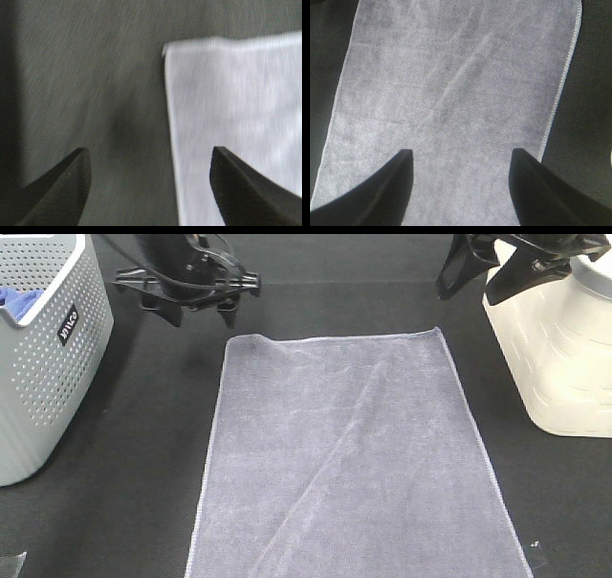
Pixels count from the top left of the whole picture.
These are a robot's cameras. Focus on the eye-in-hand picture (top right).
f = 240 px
[request] Checking: how far is the towel at [456, 93] from my camera right now?
A) 0.522 m
B) 0.867 m
C) 0.189 m
D) 0.314 m
[reply] D) 0.314 m
[request] What distance is the spot at [503, 149] from the camera at?
A) 0.648 m
B) 0.062 m
C) 0.136 m
D) 0.297 m
[reply] D) 0.297 m
[request] Tell me the distance from the viewpoint to the spot at [563, 163].
A) 0.185 m
B) 0.279 m
[reply] B) 0.279 m
[request] Tell me how far into the scene the spot at [550, 87] sits, measured from the camera.
A) 0.284 m
B) 0.398 m
C) 0.202 m
[reply] A) 0.284 m
[request] Estimate the camera's range to the spot at [450, 35].
A) 0.176 m
B) 0.314 m
[reply] B) 0.314 m
[request] What's the depth to the spot at [577, 50]?
A) 0.594 m
B) 0.278 m
[reply] B) 0.278 m
[request] Find the depth of the spot at [454, 185].
A) 0.520 m
B) 0.313 m
C) 0.113 m
D) 0.188 m
[reply] B) 0.313 m
[request] Along the viewing direction, how far away is the spot at [470, 25]?
A) 0.181 m
B) 0.307 m
[reply] B) 0.307 m
